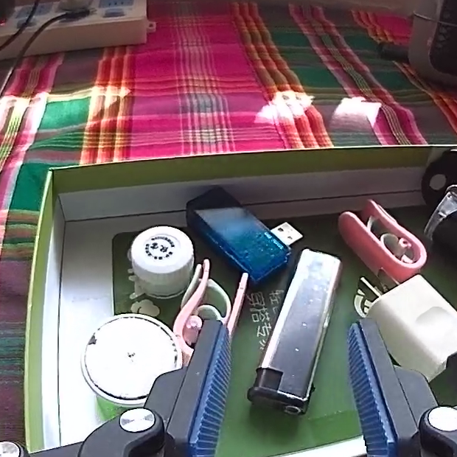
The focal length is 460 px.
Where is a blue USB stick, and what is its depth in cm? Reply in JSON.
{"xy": [239, 231], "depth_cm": 20.7}
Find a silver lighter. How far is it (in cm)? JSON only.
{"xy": [298, 323], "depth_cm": 18.1}
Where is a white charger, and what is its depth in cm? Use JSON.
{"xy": [420, 323], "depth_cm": 17.8}
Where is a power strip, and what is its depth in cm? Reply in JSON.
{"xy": [29, 32], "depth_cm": 32.8}
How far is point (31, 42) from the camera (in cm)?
30.9
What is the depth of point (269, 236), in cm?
20.8
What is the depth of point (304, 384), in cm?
16.3
